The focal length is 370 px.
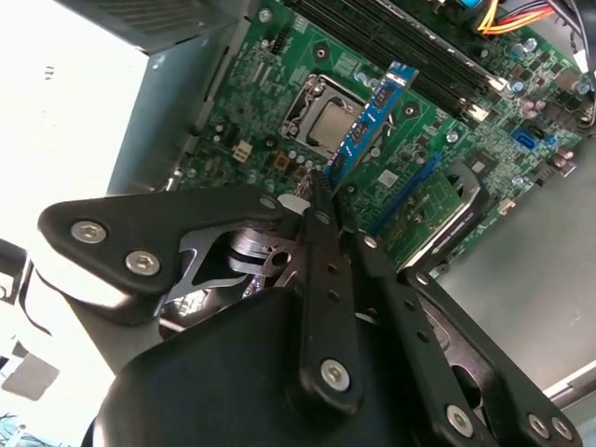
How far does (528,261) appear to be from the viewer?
264 millimetres

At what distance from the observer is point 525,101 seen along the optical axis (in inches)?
9.84

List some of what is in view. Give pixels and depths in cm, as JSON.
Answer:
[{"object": "motherboard", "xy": [307, 47], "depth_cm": 24.6}]

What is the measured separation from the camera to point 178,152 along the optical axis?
28.9 cm

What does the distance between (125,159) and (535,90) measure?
261 mm

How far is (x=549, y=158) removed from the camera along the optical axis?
0.271m

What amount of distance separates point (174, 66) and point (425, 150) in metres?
0.192

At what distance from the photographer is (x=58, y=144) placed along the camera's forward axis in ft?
0.466

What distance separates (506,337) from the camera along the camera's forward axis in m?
0.251

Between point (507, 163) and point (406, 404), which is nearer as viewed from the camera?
point (406, 404)

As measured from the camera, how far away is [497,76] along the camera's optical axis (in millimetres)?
229

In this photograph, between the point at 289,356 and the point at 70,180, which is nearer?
the point at 289,356

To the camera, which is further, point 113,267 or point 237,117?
point 237,117

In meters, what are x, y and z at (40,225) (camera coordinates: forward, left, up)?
(0.070, 0.049, -0.001)

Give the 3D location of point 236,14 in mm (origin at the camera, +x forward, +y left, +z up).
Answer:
(246, 41, 138)

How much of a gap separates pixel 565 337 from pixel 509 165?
5.04 inches

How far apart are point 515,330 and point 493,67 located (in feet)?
0.582

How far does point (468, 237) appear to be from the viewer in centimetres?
31.6
